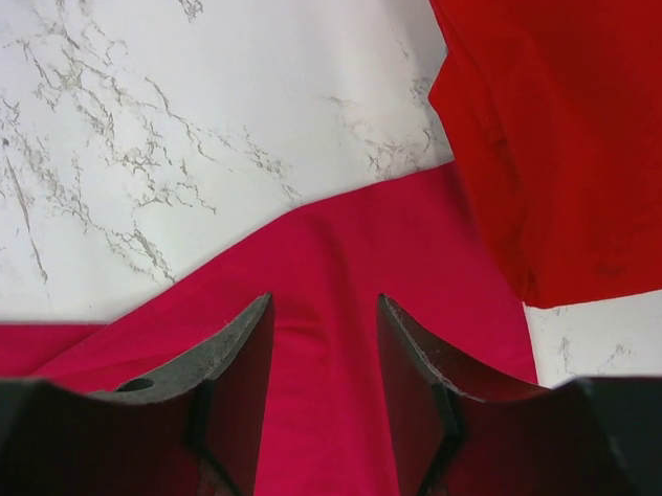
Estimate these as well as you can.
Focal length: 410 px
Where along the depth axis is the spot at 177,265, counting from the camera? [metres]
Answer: Approximately 0.265 metres.
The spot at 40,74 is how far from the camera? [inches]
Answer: Roughly 10.6 inches.
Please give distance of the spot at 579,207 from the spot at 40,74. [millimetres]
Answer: Estimated: 324 millimetres.
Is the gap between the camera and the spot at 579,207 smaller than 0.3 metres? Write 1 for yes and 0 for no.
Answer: 1
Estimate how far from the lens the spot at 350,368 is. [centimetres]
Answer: I'd estimate 25.2 centimetres.
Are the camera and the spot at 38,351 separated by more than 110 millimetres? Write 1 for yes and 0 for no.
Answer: 1
